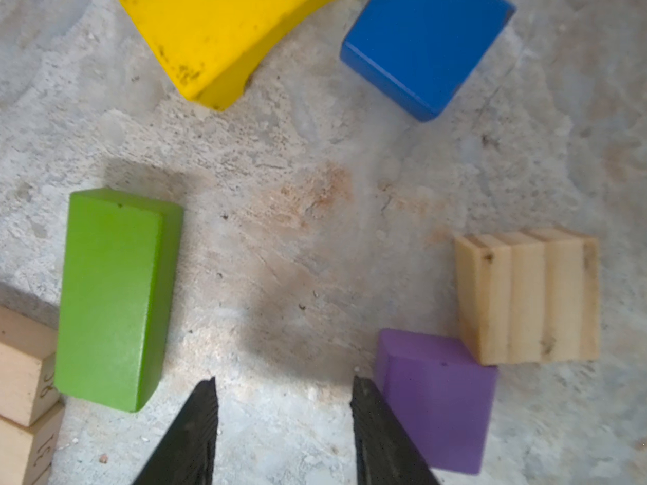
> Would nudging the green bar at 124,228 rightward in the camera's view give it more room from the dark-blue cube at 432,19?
no
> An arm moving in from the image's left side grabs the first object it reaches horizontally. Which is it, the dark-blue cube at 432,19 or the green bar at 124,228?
the green bar
